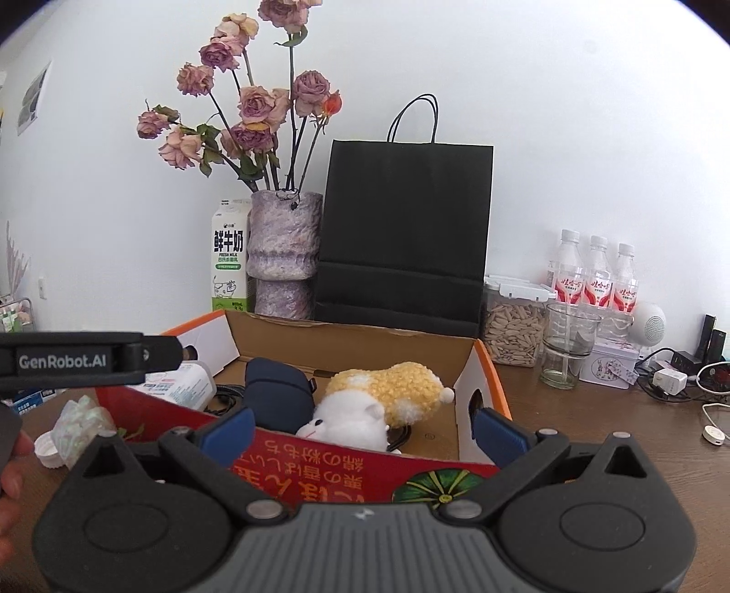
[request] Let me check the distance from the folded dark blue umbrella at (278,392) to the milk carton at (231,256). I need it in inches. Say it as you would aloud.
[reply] fifteen inches
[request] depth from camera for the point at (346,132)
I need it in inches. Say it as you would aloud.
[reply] twenty-two inches
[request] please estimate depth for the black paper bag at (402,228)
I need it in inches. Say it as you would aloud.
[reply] nineteen inches
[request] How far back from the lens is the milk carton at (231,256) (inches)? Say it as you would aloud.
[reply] twenty-two inches
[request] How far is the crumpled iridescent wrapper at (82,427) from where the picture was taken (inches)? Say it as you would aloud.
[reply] seven inches
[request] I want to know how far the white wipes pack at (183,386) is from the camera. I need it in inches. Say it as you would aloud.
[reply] ten inches
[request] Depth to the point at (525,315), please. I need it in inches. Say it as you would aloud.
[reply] eighteen inches
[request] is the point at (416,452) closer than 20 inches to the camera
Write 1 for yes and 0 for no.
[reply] 1
